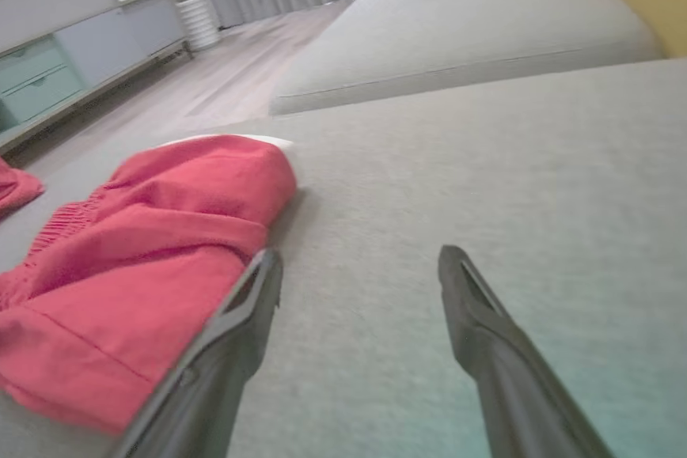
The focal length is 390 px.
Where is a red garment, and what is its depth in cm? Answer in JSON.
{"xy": [81, 322], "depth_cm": 15.3}
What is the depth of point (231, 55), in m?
2.657
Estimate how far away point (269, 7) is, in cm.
361.3
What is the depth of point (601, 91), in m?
0.264
